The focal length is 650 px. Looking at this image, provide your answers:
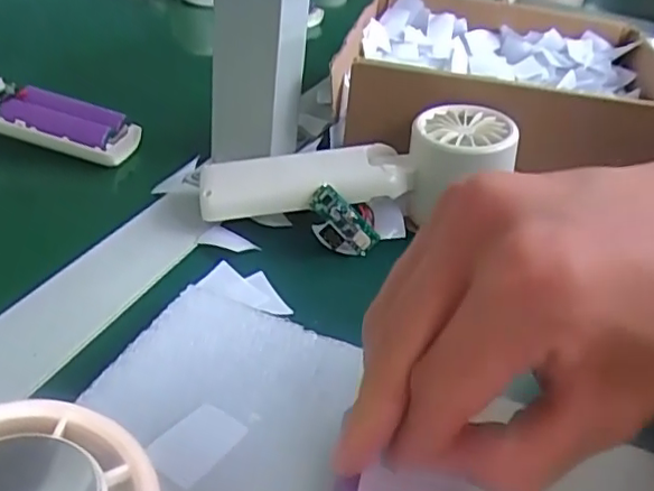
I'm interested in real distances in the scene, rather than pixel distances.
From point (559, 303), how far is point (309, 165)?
21.9 cm

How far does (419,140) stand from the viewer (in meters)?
0.340

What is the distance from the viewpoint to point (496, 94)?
0.362 meters

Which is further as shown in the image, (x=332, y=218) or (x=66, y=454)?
(x=332, y=218)

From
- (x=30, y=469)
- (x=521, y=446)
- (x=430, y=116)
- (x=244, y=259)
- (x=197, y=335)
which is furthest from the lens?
(x=430, y=116)

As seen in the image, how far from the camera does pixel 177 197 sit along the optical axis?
36.2cm

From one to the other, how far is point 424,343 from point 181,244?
19.7 cm

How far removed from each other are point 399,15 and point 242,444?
40.9 cm

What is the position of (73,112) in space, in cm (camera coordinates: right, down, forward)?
(-15.1, -7.9, 39.1)

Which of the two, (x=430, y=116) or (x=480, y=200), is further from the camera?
(x=430, y=116)

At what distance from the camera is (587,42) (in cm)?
51.0

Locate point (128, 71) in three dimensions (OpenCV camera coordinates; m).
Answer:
(-0.285, -0.250, 0.938)

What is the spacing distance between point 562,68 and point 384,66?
0.640 feet

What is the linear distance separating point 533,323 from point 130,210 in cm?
31.4

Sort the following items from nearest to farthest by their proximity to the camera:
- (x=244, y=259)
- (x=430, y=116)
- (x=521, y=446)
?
1. (x=521, y=446)
2. (x=244, y=259)
3. (x=430, y=116)

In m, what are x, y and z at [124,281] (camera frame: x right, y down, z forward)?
(-0.093, 0.017, 0.301)

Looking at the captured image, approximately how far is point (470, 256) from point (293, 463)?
4.03 inches

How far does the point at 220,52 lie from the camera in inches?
19.39

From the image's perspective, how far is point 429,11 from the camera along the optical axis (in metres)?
0.518

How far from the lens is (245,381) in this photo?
0.793ft

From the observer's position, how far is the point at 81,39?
36.88 inches

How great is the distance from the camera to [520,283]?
5.48 inches

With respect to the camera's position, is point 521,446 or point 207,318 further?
point 207,318
